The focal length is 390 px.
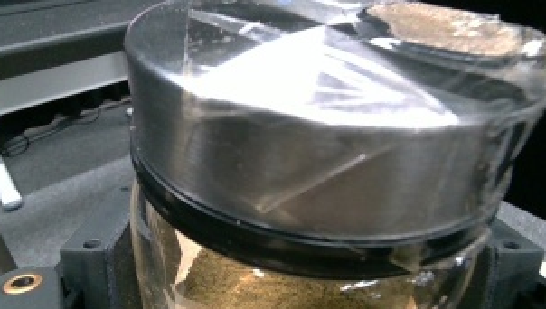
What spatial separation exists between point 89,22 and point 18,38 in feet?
0.107

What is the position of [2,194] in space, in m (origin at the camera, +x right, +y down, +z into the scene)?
(-1.124, 0.164, 1.539)

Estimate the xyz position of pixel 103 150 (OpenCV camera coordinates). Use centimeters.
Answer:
(-85.6, -1.9, 193.1)

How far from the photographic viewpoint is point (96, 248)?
0.069 metres

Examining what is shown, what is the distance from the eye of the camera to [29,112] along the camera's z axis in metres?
2.009

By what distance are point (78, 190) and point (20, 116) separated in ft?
2.231

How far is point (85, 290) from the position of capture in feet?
0.229

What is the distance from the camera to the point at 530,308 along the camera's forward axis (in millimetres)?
73

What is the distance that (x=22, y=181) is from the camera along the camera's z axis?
5.533ft

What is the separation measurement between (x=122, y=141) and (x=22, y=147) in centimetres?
51.5

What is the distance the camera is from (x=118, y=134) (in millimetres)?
2086

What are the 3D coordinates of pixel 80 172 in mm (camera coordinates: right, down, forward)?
(-898, 84, 1764)

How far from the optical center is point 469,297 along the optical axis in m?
0.079

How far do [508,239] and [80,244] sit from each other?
0.081 metres

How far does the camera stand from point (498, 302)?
7.6 cm

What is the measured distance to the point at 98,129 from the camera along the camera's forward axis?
2.137 meters
